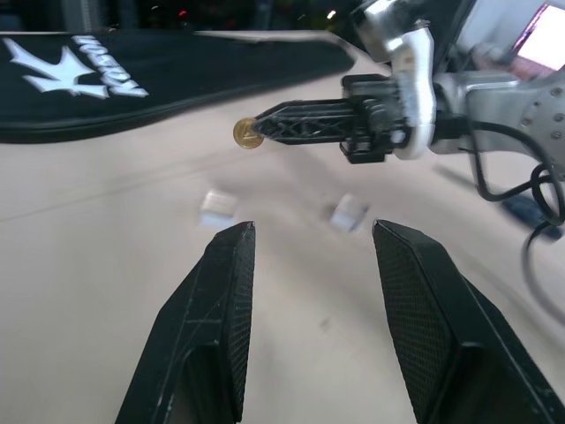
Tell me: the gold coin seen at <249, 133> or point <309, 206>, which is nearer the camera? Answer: The gold coin seen at <249, 133>
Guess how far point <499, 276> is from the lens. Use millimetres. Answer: 345 millimetres
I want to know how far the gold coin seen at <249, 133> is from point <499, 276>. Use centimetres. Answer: 28.2 centimetres
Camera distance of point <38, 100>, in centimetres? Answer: 36.4 centimetres
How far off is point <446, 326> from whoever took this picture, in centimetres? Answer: 6.0 centimetres
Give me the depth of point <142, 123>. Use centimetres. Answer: 40.2 centimetres
